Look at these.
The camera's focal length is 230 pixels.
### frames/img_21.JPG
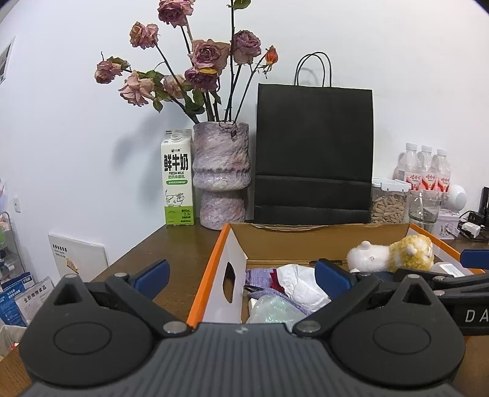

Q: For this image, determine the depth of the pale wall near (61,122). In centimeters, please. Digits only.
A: 66.9
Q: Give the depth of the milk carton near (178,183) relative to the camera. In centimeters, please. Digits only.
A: 53.4
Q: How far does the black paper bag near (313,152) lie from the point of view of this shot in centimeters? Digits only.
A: 45.6
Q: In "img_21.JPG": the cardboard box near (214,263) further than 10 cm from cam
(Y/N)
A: Y.
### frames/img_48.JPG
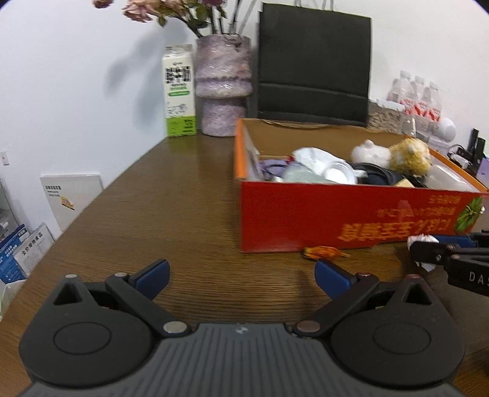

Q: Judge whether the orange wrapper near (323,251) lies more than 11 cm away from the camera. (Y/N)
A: Y.
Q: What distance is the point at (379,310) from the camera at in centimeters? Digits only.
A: 6.0
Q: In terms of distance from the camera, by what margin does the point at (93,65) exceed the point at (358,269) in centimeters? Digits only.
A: 34.8
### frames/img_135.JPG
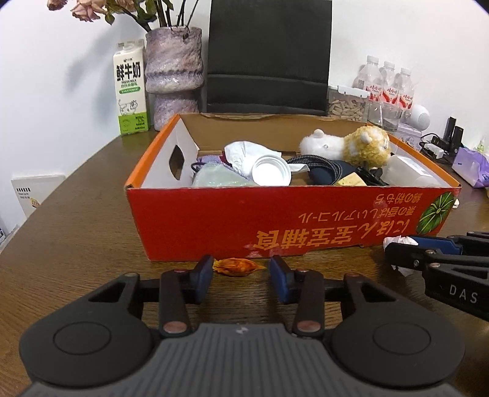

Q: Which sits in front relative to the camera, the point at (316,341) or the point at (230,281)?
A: point at (316,341)
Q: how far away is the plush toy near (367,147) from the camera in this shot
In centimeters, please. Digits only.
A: 24.9
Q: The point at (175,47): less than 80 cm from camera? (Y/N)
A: Y.
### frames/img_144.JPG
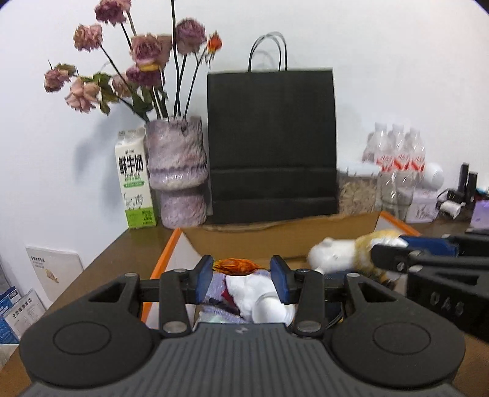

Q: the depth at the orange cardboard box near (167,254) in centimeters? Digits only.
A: 25.8
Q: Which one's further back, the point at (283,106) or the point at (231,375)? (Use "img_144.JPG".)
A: point at (283,106)
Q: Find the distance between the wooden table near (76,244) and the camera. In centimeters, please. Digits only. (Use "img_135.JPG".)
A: 18.8
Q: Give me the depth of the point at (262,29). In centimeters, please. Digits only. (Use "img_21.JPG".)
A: 49.2
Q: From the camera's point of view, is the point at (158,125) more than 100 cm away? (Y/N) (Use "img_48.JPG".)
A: N.
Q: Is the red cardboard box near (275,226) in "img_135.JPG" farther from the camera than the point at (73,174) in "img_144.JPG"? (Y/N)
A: N.
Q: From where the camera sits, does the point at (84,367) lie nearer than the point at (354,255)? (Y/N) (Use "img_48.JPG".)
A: Y.
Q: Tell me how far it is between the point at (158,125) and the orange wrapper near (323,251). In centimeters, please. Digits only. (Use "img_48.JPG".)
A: 62.3
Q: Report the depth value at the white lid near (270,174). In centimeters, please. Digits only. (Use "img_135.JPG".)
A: 23.8
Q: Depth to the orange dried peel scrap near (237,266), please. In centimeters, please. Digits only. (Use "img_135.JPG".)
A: 16.6
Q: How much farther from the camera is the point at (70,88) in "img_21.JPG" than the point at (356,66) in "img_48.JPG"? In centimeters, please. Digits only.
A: 23.2
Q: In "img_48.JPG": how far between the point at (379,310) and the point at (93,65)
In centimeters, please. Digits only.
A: 86.5
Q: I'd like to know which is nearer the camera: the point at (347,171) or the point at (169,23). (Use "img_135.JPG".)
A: point at (347,171)
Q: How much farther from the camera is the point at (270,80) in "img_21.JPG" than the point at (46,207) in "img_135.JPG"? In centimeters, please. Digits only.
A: 29.2
